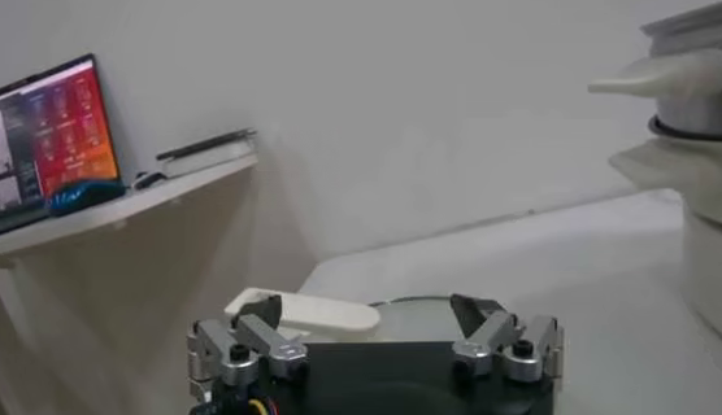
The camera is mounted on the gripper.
> Can you measure the spot at (x=546, y=125) to the white handle near (x=303, y=311)? (Unit: inches)
~18.5 in
> When you look at this picture and think about how far things are from the camera, which would you say is nearer, the spot at (x=546, y=125) or the white handle near (x=303, y=311)?
the white handle near (x=303, y=311)
> How much distance lies between the spot at (x=218, y=287) and the spot at (x=385, y=189), point to point? (Unit: inches)
~14.6 in
> Tell me: the spot at (x=503, y=31) or the spot at (x=218, y=287), which is nearer the camera?
the spot at (x=503, y=31)
> What's the depth of the spot at (x=249, y=48) in this frame? (Unit: inches)
~26.8 in
> Camera-to-spot at (x=385, y=189) range? (Unit: inches)
~27.5 in
